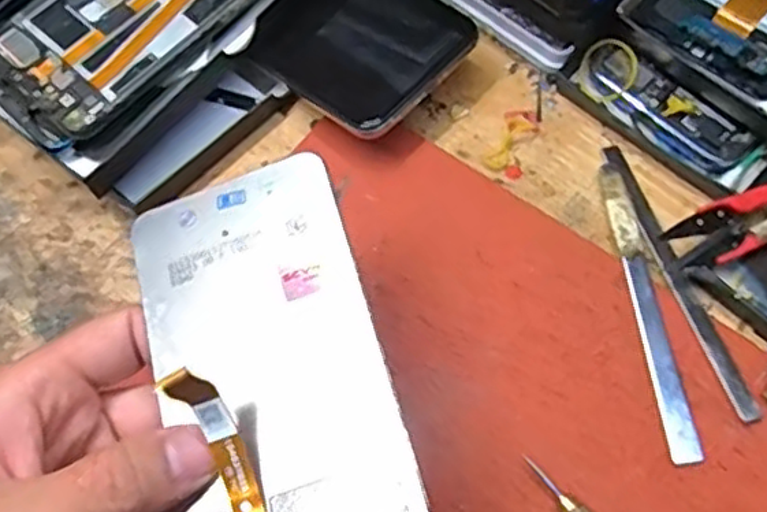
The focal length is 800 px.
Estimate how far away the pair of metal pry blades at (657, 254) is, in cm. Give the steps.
Edge pixels: (603, 150), (751, 424)
Physical span ≈ 12.6 cm
Span in pixels = sqrt((751 - 603)^2 + (424 - 150)^2) = 311 px
Distance = focal length * physical span / span in pixels = 800 * 12.6 / 311 = 32.4 cm
